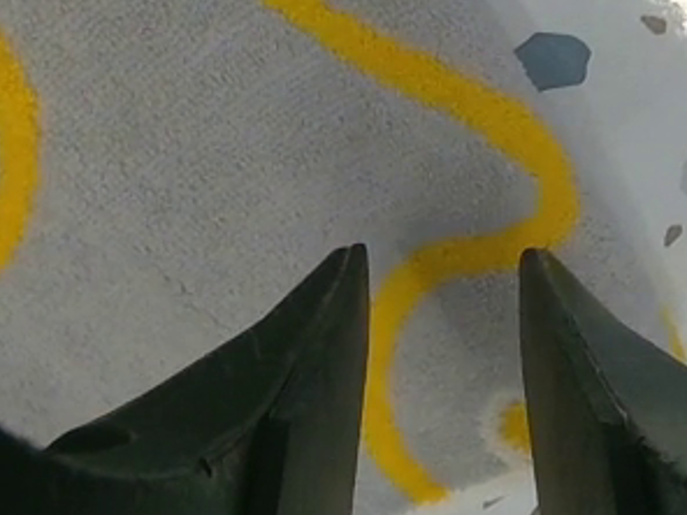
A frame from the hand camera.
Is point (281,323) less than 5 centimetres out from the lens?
No
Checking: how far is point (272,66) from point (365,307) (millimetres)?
46
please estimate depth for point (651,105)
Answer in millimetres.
166
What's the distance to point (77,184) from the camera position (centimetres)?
17.7
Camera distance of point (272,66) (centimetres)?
16.0
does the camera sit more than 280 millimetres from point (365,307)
No
